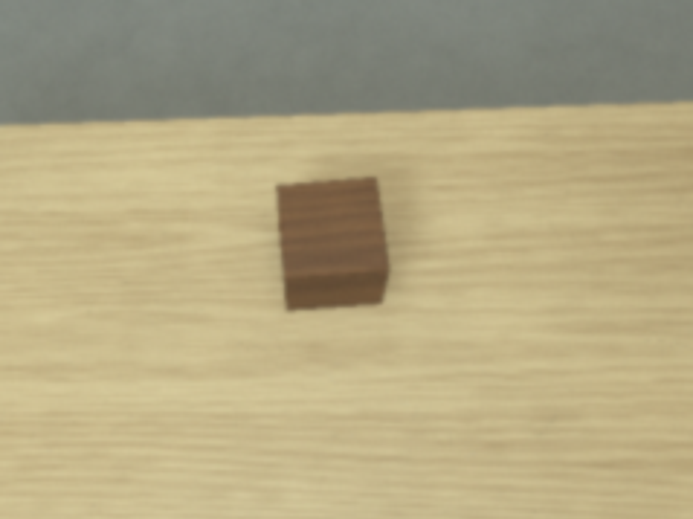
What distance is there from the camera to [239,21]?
5.350ft

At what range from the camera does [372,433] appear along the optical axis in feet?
1.413

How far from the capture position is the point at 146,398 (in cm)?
43.1

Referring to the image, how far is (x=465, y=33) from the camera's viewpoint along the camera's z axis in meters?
1.634

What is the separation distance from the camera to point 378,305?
455 millimetres
